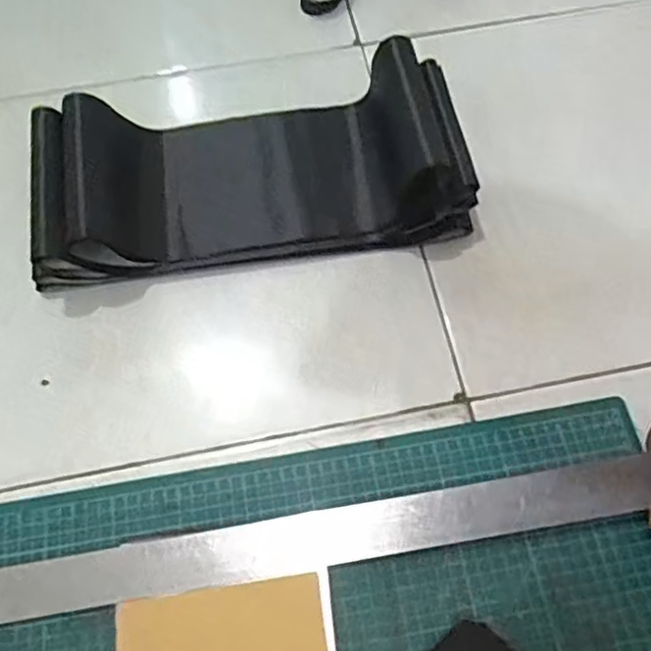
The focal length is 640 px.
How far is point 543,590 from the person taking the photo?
1.505 feet

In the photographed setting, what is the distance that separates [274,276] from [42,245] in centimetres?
18.6

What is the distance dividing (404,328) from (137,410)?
23.3 cm

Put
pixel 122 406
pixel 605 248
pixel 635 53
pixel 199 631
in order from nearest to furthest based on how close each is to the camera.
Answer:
1. pixel 199 631
2. pixel 122 406
3. pixel 605 248
4. pixel 635 53

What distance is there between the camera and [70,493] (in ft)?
1.610

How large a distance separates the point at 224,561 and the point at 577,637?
25.4 centimetres

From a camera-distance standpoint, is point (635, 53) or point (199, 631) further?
point (635, 53)

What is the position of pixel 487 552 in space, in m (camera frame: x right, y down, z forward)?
(0.119, 0.166, 0.466)

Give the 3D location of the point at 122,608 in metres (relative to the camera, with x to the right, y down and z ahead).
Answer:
(-0.144, 0.200, 0.451)

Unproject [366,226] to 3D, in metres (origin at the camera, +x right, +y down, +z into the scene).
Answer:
(0.035, -0.086, 0.555)

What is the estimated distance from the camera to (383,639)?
447mm

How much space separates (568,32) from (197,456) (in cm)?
57.4

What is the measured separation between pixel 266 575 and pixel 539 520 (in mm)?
201

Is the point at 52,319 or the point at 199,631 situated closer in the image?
the point at 199,631

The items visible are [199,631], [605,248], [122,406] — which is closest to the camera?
[199,631]

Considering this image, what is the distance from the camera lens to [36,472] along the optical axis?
0.498 metres

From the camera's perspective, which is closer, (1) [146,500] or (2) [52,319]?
(1) [146,500]

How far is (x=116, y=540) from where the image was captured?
47.3cm

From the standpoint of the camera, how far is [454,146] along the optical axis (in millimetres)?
527

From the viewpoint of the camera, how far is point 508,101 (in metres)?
0.659

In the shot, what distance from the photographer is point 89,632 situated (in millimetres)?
450

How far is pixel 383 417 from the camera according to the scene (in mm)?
514

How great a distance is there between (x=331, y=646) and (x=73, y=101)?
1.559ft
